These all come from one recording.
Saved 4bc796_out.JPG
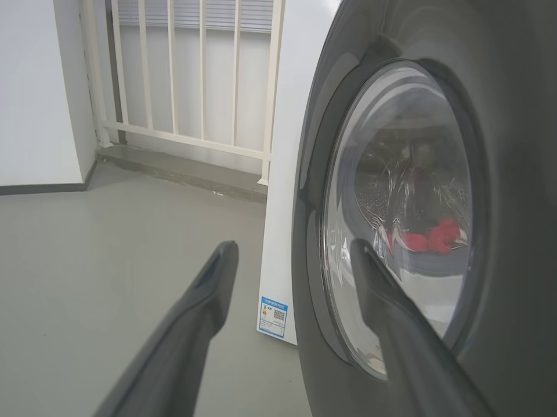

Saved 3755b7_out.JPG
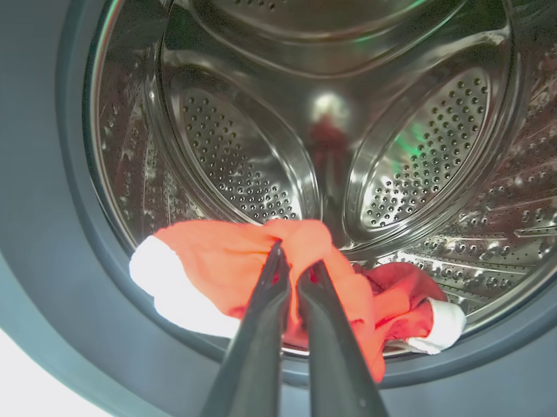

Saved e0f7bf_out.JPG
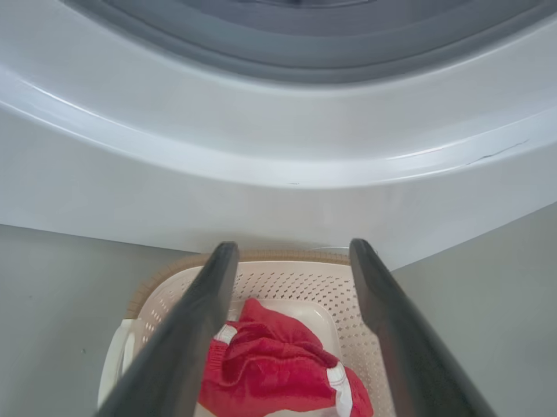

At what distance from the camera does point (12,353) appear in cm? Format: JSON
{"estimate_cm": 30}
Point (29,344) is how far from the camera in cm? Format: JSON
{"estimate_cm": 31}
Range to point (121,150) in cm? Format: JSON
{"estimate_cm": 21}
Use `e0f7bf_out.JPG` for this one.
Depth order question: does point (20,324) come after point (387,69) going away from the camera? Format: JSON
{"estimate": true}
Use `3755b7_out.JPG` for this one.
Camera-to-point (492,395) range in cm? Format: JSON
{"estimate_cm": 15}
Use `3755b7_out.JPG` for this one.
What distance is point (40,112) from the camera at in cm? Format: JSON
{"estimate_cm": 15}
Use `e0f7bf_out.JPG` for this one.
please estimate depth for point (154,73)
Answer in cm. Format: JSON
{"estimate_cm": 18}
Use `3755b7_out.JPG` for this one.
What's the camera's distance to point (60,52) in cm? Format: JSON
{"estimate_cm": 15}
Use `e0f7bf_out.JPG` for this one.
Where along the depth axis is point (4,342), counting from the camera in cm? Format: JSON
{"estimate_cm": 31}
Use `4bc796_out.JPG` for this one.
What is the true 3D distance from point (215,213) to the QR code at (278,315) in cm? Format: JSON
{"estimate_cm": 87}
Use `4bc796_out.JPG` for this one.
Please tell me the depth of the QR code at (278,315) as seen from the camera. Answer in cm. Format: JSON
{"estimate_cm": 67}
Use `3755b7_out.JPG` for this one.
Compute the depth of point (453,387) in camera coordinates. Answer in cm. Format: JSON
{"estimate_cm": 17}
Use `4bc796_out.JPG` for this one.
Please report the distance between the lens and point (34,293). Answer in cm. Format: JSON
{"estimate_cm": 82}
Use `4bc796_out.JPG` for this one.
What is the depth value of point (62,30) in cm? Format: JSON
{"estimate_cm": 131}
